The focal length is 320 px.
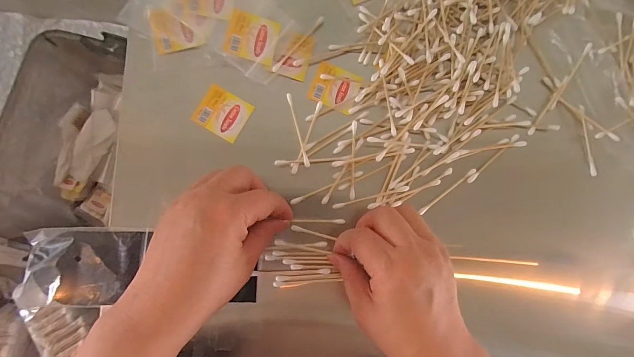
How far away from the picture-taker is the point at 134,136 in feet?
0.920

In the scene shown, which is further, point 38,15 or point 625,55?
point 38,15

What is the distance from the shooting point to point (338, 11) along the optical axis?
307mm

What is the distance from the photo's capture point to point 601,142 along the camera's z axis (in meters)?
0.311

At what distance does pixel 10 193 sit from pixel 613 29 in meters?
0.974

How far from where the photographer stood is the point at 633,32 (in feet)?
1.054

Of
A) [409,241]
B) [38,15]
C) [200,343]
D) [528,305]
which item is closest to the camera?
[409,241]

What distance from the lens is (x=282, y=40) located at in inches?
11.63

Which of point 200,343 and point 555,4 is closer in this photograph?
point 200,343

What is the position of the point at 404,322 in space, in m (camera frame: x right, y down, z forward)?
(0.061, 0.101, 0.217)

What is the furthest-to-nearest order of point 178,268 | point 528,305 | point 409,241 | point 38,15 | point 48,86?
point 38,15 → point 48,86 → point 528,305 → point 409,241 → point 178,268

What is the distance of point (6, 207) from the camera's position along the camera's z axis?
63.6 cm

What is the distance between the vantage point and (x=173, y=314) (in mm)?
194

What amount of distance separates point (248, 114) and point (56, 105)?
62.6 cm

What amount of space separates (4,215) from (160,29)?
0.618m

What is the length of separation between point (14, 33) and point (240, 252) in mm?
874

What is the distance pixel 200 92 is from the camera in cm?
29.3

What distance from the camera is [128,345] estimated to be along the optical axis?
0.187 m

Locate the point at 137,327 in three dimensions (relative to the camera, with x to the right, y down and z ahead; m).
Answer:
(-0.107, 0.089, 0.191)

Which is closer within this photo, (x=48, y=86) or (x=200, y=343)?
(x=200, y=343)

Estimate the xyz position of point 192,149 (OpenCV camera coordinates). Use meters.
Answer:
(-0.111, -0.026, 0.289)

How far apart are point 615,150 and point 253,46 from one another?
0.367 meters

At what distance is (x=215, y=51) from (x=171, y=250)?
0.597 feet
